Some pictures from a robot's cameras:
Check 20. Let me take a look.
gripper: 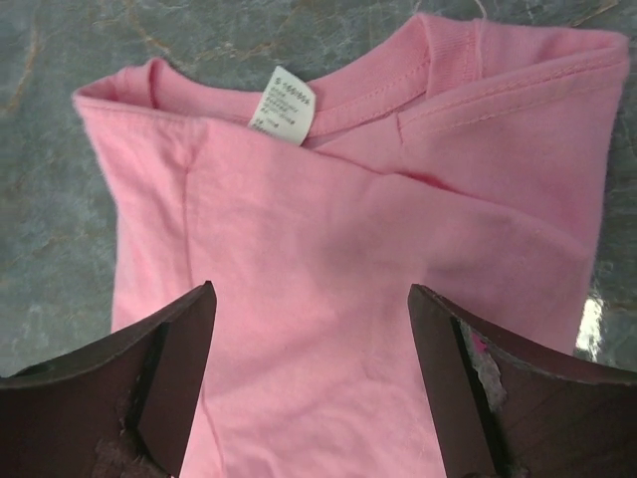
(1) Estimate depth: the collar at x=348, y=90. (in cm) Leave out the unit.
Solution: 16.5
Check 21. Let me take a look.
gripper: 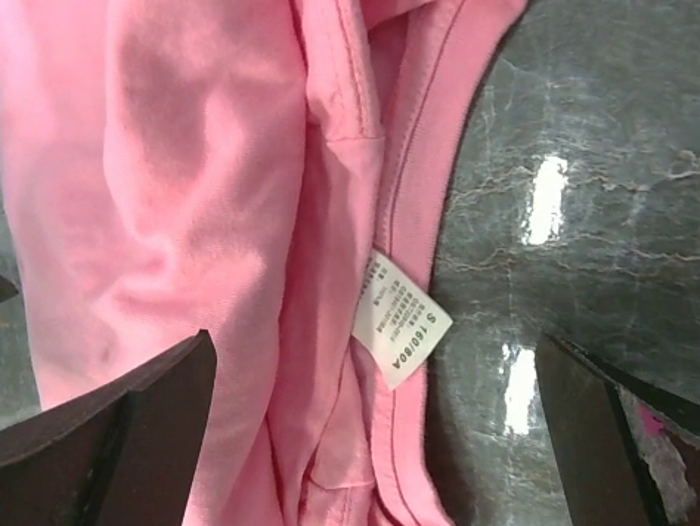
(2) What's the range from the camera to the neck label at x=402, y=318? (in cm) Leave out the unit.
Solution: 17.4
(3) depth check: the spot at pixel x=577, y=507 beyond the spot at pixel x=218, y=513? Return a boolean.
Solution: False
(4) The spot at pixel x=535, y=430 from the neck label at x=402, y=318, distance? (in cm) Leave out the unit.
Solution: 4.9
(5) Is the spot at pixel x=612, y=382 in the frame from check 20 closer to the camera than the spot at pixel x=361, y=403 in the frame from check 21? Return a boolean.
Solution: True
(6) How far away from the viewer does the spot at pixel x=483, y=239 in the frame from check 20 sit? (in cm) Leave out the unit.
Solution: 14.0
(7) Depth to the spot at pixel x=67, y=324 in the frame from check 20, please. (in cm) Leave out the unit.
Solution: 30.8
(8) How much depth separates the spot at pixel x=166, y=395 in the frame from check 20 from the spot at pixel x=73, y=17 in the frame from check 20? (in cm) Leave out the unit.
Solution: 15.8
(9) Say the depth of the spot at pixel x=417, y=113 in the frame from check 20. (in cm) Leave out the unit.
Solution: 14.8
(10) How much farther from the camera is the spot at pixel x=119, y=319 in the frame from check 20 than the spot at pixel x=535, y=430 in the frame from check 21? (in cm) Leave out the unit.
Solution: 8.4
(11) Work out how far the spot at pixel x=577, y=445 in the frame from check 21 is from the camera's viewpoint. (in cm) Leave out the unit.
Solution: 11.8
